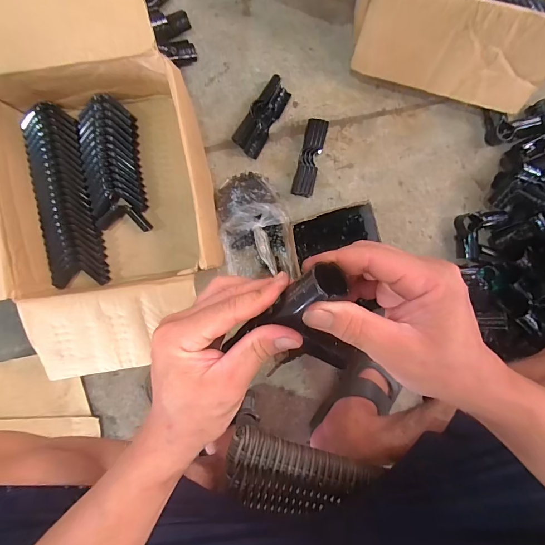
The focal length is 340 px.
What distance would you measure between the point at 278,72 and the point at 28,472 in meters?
0.68

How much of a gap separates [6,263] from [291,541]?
52.0 cm

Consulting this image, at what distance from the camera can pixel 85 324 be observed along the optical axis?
0.50 m

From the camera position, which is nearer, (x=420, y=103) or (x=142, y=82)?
(x=142, y=82)

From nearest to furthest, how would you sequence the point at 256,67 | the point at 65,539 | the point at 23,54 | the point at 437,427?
1. the point at 65,539
2. the point at 437,427
3. the point at 23,54
4. the point at 256,67

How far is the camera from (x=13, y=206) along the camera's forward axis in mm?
534

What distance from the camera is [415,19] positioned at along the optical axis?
1.685 ft

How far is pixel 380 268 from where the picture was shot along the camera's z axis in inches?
8.84

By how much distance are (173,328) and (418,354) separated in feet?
0.54

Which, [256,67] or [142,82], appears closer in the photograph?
[142,82]

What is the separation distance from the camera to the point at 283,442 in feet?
1.52

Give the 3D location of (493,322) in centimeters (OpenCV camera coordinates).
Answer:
(38.2, 8.7, 58.6)

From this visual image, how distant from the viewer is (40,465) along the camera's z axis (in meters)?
0.32

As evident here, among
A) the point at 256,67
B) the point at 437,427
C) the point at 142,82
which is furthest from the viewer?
the point at 256,67

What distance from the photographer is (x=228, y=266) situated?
0.61 meters

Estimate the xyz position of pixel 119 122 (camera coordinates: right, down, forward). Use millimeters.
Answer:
(-260, -254, 576)

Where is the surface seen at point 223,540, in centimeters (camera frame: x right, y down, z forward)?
(-5.1, 27.6, 35.0)

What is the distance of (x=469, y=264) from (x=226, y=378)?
1.880 feet

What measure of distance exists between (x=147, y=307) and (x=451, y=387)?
0.41 meters

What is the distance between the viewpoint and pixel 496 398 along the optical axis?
21.9cm

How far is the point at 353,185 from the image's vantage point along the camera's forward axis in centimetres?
63.4

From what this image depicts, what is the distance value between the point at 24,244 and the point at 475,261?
2.542 feet

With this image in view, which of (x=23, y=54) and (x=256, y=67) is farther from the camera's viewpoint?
(x=256, y=67)
